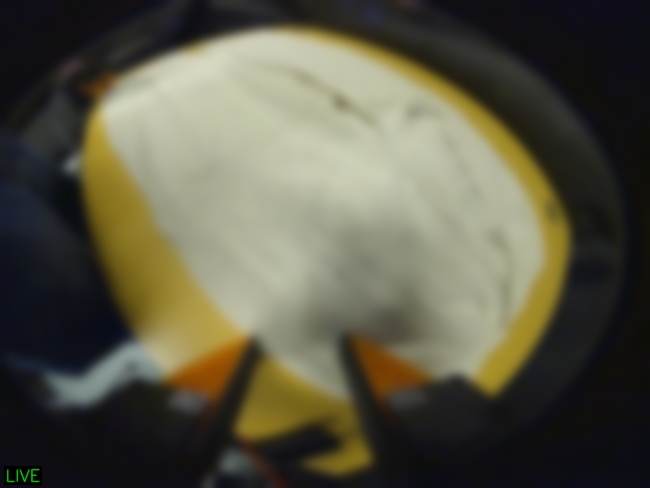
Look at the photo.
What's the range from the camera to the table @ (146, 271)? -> It's roughly 12.2 cm from the lens.
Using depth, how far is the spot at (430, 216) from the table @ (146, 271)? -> It's about 22.7 cm.
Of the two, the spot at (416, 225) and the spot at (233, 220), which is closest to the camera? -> The closer one is the spot at (233, 220).
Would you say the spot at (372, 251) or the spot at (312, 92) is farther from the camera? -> That's the spot at (312, 92).
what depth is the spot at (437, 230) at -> 15.8 cm.
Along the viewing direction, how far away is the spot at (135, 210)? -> Estimated at 12.8 cm.
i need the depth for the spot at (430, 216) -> About 16.0 cm from the camera.
